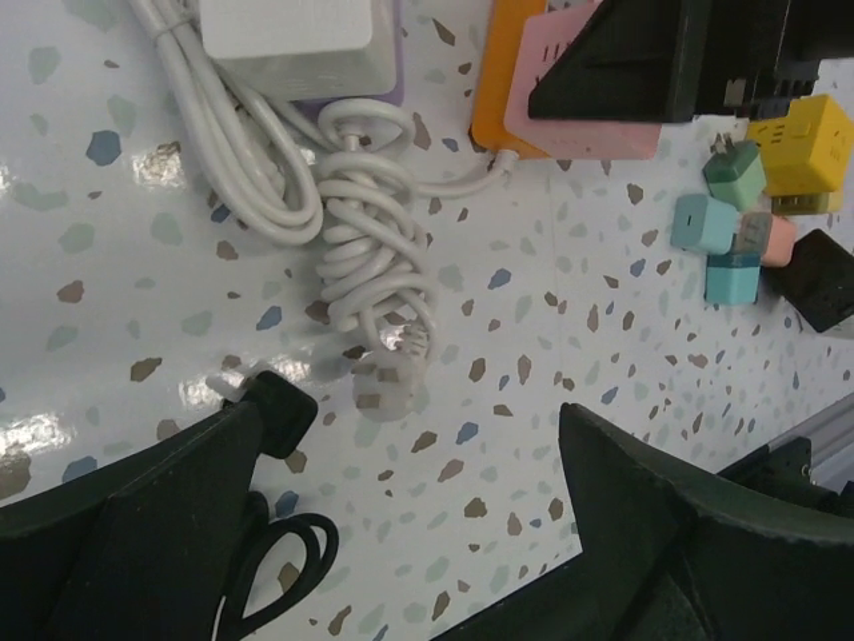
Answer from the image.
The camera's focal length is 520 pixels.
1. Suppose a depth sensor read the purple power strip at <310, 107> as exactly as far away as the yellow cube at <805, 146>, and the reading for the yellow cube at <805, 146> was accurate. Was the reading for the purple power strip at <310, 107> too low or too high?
too high
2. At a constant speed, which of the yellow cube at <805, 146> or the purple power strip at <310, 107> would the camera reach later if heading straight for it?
the yellow cube
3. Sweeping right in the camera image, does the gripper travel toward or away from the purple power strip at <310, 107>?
away from
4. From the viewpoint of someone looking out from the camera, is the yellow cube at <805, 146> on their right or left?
right
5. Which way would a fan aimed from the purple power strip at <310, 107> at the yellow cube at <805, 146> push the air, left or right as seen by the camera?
right
